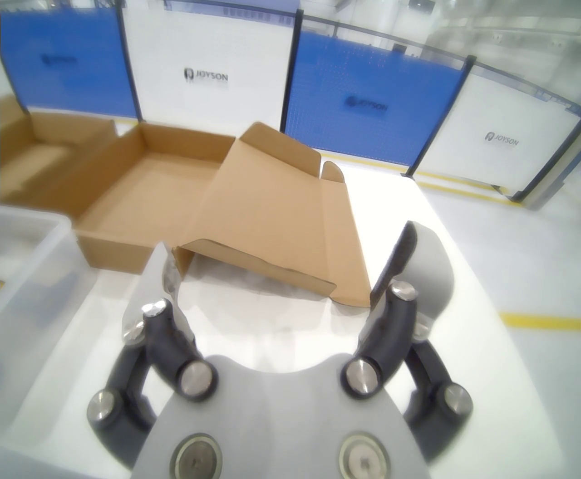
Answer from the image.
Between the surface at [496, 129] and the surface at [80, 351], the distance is 333.7 centimetres.
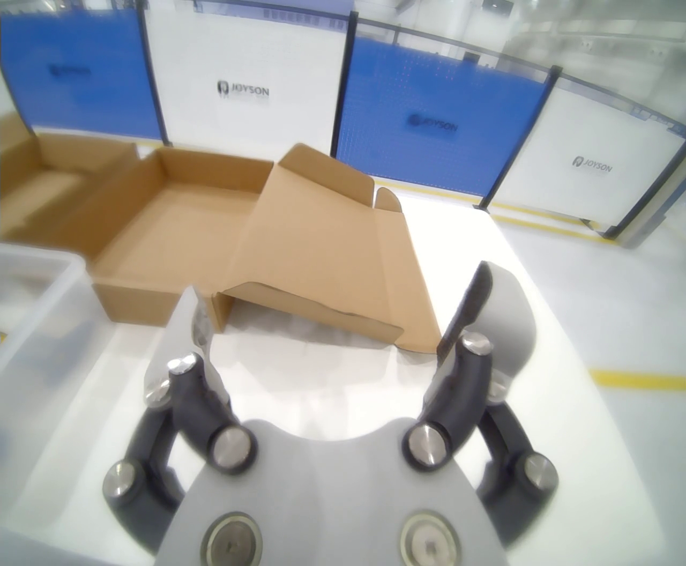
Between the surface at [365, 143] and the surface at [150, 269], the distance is 219.3 centimetres.
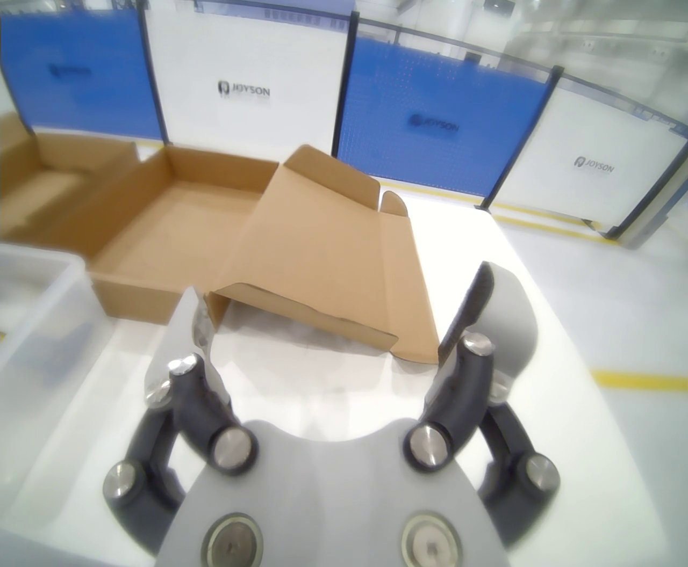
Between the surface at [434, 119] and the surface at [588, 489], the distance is 235.3 centimetres.
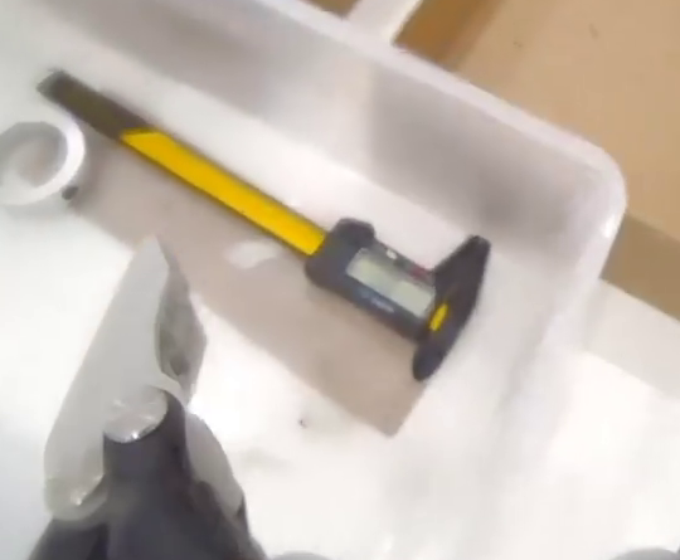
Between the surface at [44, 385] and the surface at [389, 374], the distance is 14.2 centimetres.
